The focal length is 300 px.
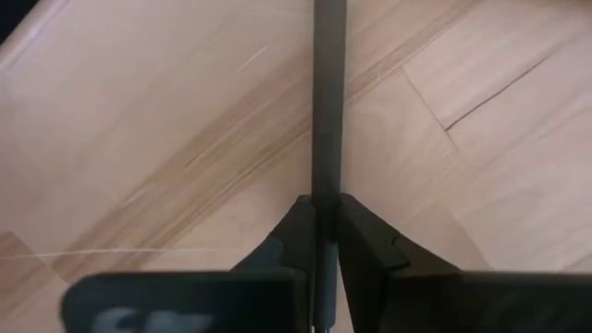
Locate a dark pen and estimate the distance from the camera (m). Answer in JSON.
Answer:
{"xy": [326, 111], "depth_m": 0.085}

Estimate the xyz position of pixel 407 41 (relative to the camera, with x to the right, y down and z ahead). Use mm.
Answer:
(31, -34, 82)

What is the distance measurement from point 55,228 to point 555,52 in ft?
0.536

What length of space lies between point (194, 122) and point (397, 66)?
61 mm

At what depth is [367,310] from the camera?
0.070 metres

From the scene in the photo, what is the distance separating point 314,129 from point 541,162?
0.067 meters

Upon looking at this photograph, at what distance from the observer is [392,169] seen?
9.1 centimetres

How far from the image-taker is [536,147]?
8.6 centimetres

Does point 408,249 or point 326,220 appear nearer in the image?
point 408,249

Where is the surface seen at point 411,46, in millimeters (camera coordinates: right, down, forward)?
(32, -33, 82)

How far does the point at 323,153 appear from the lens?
88mm

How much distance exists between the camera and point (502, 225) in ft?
0.301

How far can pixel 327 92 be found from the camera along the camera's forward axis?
0.084 m

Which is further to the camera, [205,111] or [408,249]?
[205,111]

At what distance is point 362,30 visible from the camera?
3.16 inches

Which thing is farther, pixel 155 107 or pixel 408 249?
pixel 155 107

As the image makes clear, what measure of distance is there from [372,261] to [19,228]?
119 millimetres

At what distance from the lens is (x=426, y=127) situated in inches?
3.45
